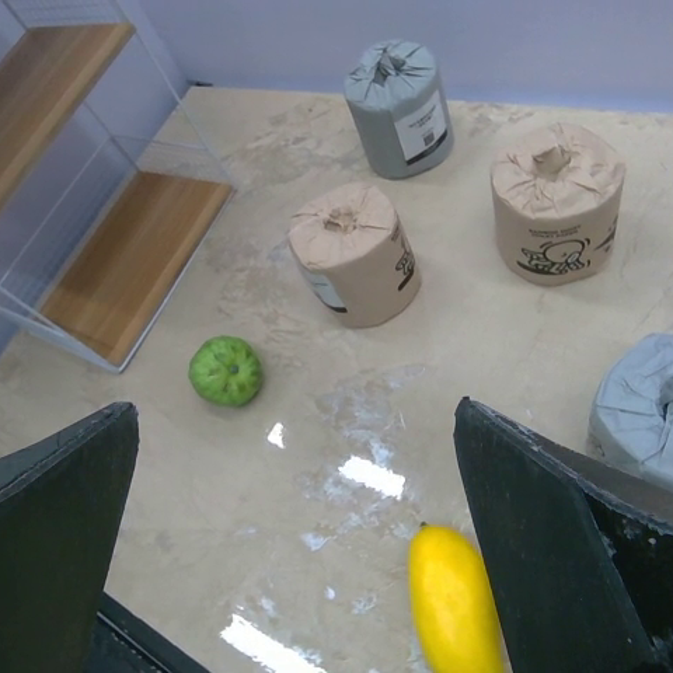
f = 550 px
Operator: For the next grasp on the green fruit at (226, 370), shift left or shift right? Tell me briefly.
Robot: Left, judging by the image.
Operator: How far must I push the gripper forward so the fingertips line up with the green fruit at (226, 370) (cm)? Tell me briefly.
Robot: About 25.1 centimetres.
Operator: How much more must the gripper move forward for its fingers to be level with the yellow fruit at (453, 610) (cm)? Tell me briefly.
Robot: 2.3 centimetres along the approach axis.
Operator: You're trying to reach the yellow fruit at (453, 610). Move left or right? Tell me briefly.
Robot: Looks like right.
